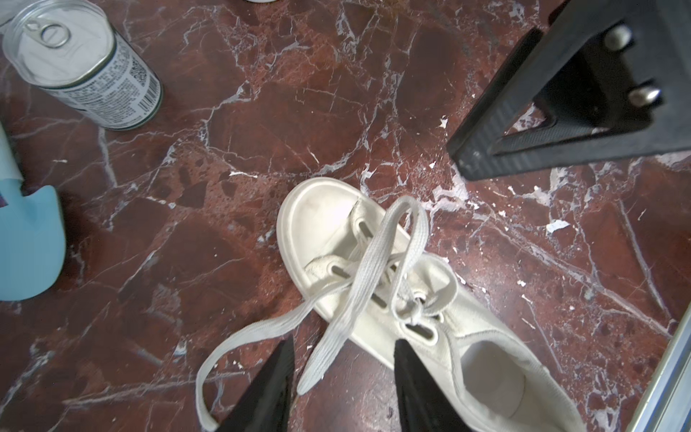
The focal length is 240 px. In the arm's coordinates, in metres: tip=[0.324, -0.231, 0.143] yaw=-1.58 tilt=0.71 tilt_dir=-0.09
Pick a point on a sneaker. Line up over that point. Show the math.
Sneaker: pixel (387, 293)
Spot straight below the gripper: (333, 318)
Error right in the image ≈ 0.036 m
Error up in the image ≈ 0.018 m
Image right, in the arm's axes = (cos(yaw), sin(yaw)) = (cos(-1.58), sin(-1.58)) = (-0.009, -1.000)
Image up, in the arm's axes = (-sin(yaw), cos(yaw)) = (1.000, -0.009)
Move = error right × image right + error up × image up = 0.036 × (-0.009, -1.000) + 0.018 × (1.000, -0.009) = (0.018, -0.036) m
Target = tip + move = (0.324, -0.231) + (0.018, -0.036) = (0.342, -0.267) m
Length of the move = √(0.018² + (-0.036)²) = 0.040 m
Lined up already (within 0.02 m)? 0.040 ≥ 0.02, so no
